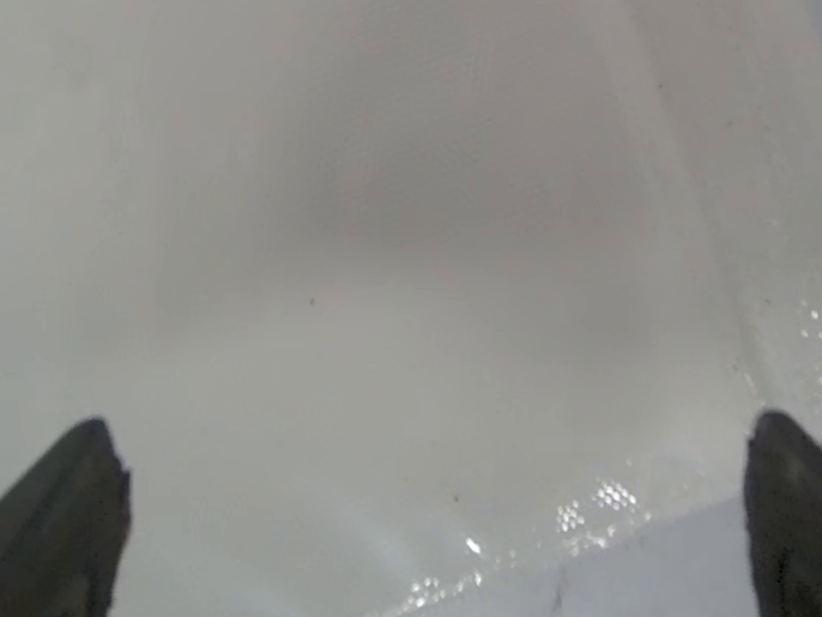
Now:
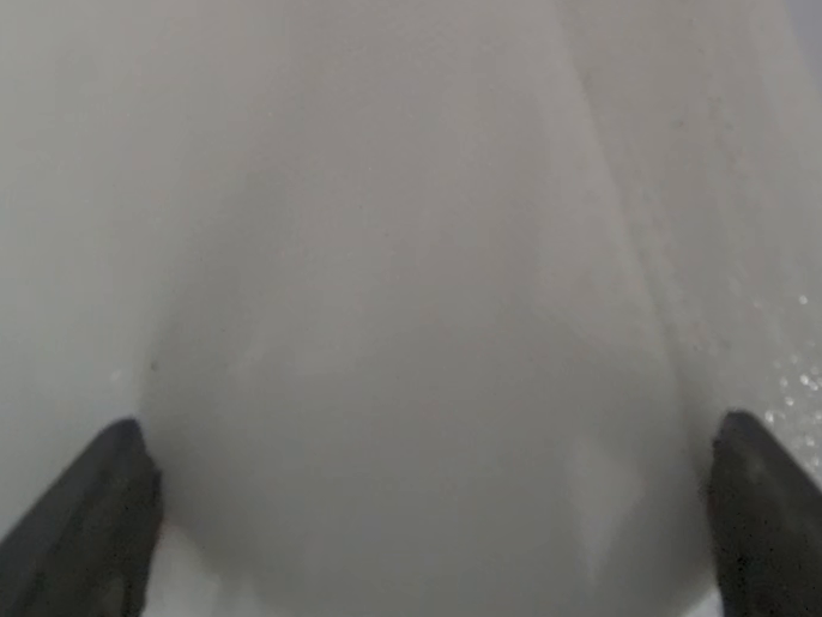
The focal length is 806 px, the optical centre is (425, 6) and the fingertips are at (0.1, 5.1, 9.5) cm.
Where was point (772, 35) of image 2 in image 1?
[804, 55]
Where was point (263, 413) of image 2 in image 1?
[395, 339]
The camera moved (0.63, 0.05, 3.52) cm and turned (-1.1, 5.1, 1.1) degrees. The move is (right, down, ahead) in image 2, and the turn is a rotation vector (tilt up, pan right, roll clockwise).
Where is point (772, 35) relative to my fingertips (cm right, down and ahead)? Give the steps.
In image 1: (804, 55)
Lens distortion: small
With the camera's turn undone = (804, 55) rotated by (1.1, -5.1, -1.1) degrees = (720, 32)
Shift in x = 720 - 772 = -52 px
Pixels from centre = 720 - 425 = 295 px
Depth = (focal length · move right - pixels from centre · move ahead) / shift = (806 · 0.63 - 295 · 3.52) / (-52) = (507.78 - 1038.4) / (-52) = -530.62 / (-52) = 10.2 cm
Right of the camera = (x - centre x) · depth / focal length = (772 - 425) · 10.2 / 806 = 4.4 cm
Down from the camera = (y - centre y) · depth / focal length = (35 - 6) · 10.2 / 806 = 0.4 cm
Offset = (right, down, depth) - fingertips = (4.4, 0.4, 10.2) - (0.1, 5.1, 9.5) = (4.3, -4.7, 0.7) cm
Is that point where the fingertips would close? no
